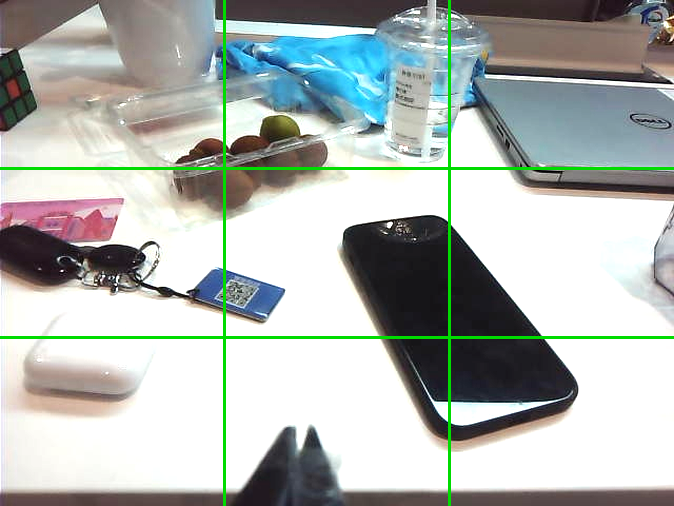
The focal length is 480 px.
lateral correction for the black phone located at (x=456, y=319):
Right
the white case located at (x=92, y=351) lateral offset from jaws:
Left 110 mm
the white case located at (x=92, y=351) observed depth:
225 mm
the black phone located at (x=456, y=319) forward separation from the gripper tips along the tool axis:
155 mm
